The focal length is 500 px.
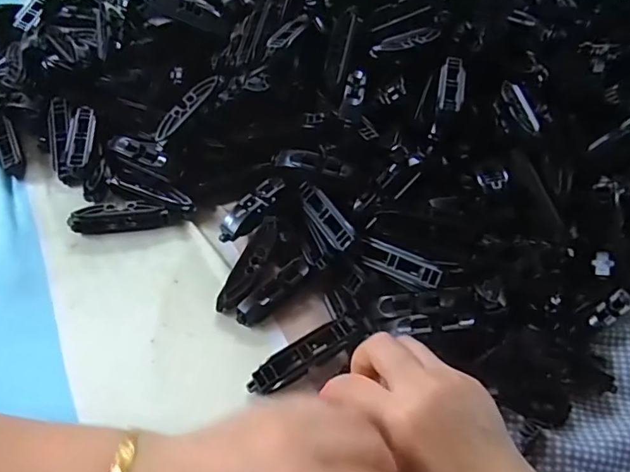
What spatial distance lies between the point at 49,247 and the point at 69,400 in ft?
0.425

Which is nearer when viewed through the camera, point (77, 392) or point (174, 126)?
point (77, 392)

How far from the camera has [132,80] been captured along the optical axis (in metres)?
0.446

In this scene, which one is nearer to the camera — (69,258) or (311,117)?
(69,258)

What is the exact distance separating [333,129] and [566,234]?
191 millimetres

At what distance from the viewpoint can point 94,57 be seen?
443 millimetres

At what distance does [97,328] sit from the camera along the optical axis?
33.8 cm

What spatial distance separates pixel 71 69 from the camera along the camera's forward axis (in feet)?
1.443

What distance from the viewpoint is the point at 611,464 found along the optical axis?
320 millimetres

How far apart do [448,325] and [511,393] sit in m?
0.063

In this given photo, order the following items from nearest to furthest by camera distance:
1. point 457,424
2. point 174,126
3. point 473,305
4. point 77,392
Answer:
point 457,424 → point 77,392 → point 473,305 → point 174,126

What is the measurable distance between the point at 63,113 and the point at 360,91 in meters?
0.260

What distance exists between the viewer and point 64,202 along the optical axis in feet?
1.335

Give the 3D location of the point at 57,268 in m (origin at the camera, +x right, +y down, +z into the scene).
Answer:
(-0.195, 0.024, 0.366)

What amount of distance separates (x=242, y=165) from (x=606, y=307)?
29.7 centimetres

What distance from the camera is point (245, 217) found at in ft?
1.241

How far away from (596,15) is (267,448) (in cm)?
50.2

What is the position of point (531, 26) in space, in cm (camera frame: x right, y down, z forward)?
(18.7, -18.2, 45.0)

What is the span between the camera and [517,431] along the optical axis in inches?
12.81

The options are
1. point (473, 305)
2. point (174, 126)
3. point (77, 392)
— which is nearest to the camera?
point (77, 392)

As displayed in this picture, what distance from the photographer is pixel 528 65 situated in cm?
43.4

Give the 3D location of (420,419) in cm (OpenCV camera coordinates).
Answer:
(5.3, 9.3, 25.9)

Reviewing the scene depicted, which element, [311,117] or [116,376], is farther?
[311,117]
